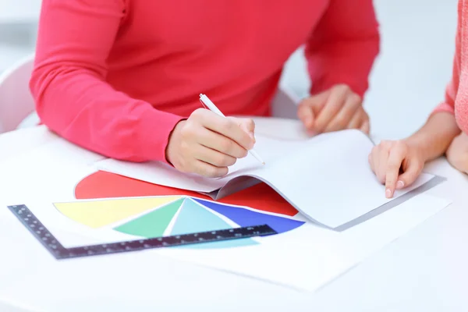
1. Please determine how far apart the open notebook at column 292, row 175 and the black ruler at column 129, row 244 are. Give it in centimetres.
25.0
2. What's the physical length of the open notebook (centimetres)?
42.6
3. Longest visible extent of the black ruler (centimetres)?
27.5
